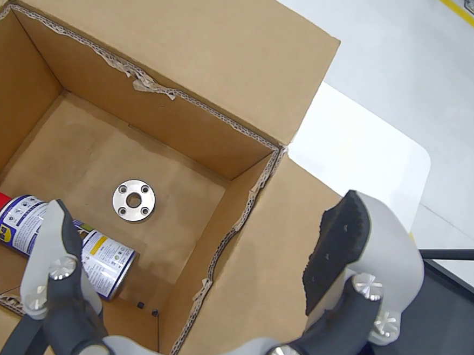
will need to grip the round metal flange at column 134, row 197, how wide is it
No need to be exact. 0.06m
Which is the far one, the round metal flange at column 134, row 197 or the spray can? The round metal flange
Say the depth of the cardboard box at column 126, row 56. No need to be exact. 0.24m
